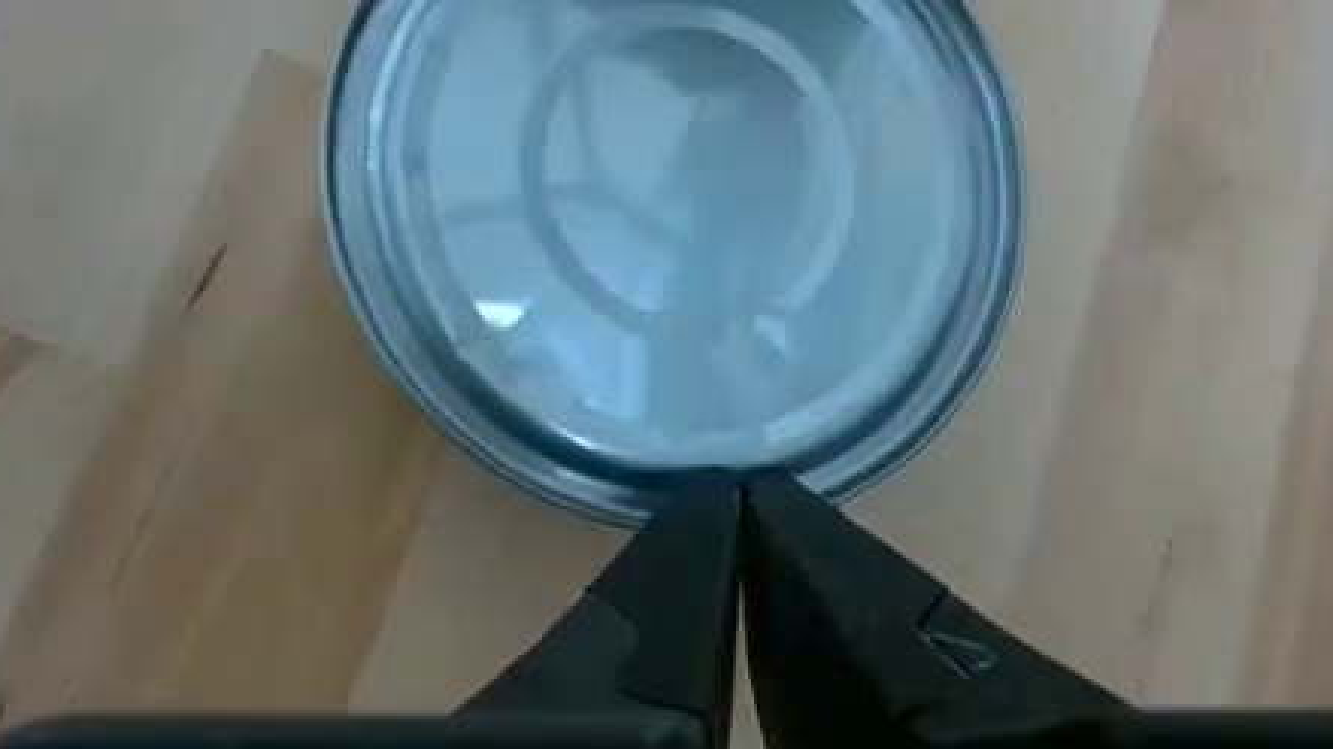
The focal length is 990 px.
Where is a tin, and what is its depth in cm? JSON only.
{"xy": [677, 165], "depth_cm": 11.5}
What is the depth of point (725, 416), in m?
0.11
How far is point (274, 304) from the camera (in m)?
0.13
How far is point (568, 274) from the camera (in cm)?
11.2
